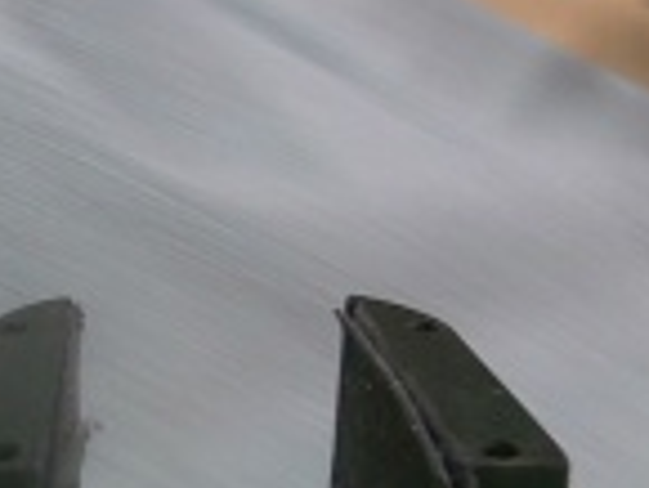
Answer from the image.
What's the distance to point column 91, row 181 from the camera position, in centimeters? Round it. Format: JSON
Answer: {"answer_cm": 23}
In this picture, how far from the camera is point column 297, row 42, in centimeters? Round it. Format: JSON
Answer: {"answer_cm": 32}
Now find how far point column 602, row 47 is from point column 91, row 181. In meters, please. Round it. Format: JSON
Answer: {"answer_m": 0.24}
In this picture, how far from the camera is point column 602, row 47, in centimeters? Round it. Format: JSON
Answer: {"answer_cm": 41}
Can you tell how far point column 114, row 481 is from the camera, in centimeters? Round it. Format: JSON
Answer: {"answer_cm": 18}
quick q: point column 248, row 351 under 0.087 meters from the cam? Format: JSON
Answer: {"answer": false}
